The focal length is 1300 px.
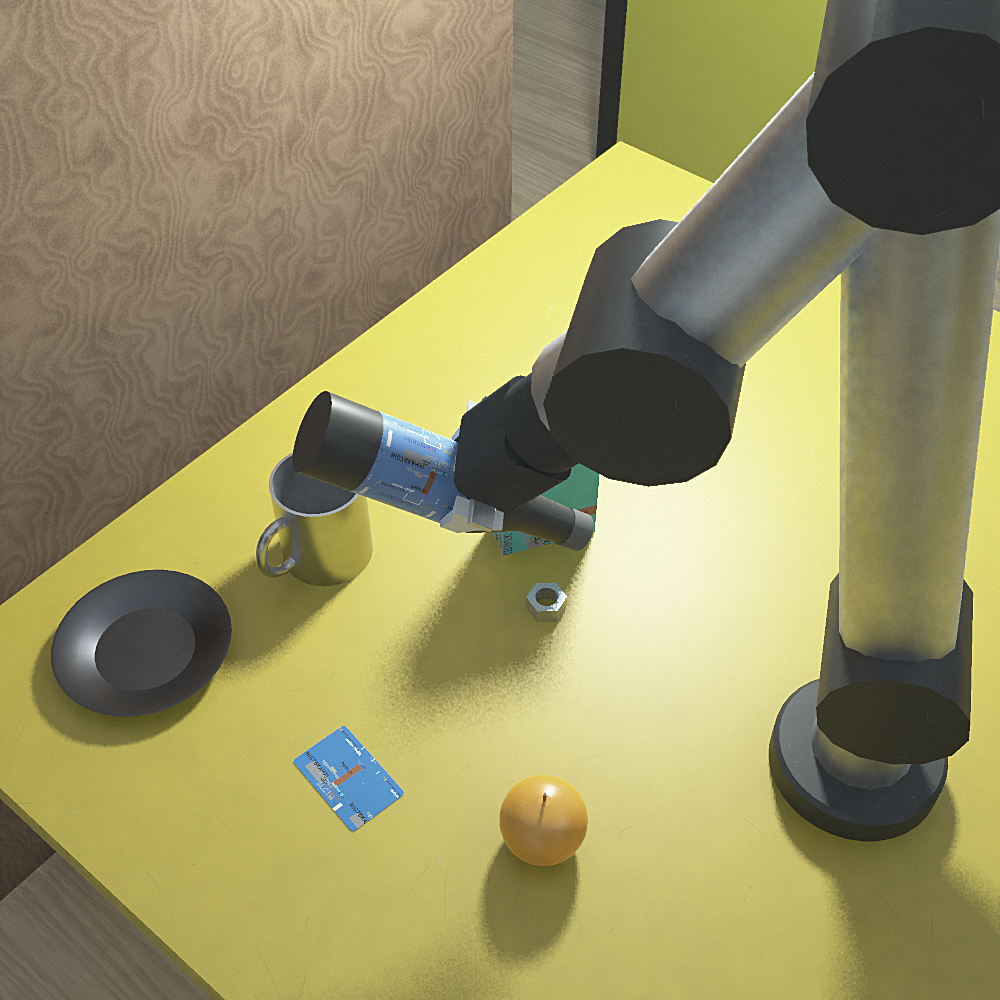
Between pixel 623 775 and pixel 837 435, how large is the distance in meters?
0.46

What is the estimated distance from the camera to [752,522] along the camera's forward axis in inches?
49.82

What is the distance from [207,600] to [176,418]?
0.44m

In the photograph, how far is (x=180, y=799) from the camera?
1.07m

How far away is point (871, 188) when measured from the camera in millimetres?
618

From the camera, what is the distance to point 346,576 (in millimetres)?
1212

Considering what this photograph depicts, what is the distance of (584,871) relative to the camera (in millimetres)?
1029

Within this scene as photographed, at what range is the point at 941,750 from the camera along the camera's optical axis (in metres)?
0.94

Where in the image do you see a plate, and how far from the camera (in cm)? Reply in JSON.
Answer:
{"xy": [141, 643], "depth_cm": 116.7}

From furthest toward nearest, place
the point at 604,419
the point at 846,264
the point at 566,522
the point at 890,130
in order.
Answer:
the point at 566,522, the point at 604,419, the point at 846,264, the point at 890,130

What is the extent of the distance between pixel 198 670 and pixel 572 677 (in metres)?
0.33

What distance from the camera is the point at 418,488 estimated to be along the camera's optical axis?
90.8 cm

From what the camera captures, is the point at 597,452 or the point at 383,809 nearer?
the point at 597,452

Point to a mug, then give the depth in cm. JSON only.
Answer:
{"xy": [315, 537], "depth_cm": 116.0}

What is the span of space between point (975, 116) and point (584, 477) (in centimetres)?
64.4

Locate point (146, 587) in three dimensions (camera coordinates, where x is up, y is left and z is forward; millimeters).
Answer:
(-81, 326, 1198)

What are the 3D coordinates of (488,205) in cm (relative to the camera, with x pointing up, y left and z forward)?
(42.5, 1.7, 187.5)

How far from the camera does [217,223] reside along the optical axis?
1455 millimetres

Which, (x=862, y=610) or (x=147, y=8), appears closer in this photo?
(x=862, y=610)
